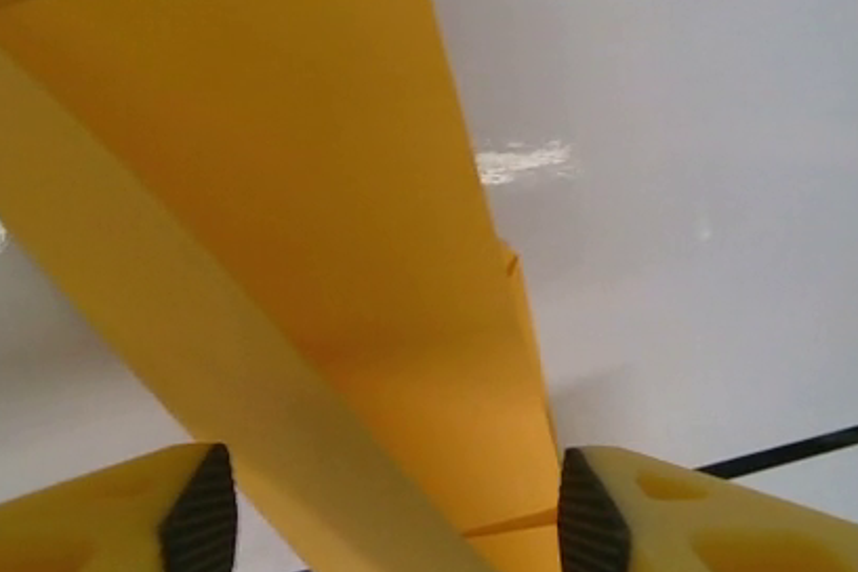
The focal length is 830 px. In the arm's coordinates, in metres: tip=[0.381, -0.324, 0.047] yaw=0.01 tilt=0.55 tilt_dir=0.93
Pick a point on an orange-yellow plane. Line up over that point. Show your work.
Orange-yellow plane: at (282, 154)
Spot straight below the gripper: (333, 416)
Gap right in the image ≈ -0.008 m
Gap up in the image ≈ 0.037 m
Image right, in the arm's axes = (cos(yaw), sin(yaw)) = (cos(0.01), sin(0.01)) = (1.000, 0.010)
Image up, in the arm's axes = (-sin(yaw), cos(yaw)) = (-0.010, 1.000)
Move = gap right * image right + gap up * image up = -0.008 * (1.000, 0.010) + 0.037 * (-0.010, 1.000) = (-0.008, 0.037) m
Goal = tip + move = (0.381, -0.324) + (-0.008, 0.037) = (0.373, -0.287) m
Length of the move = sqrt((-0.008)^2 + 0.037^2) = 0.038 m
Already lined up (within 0.02 m)? 0.038 >= 0.02, so no
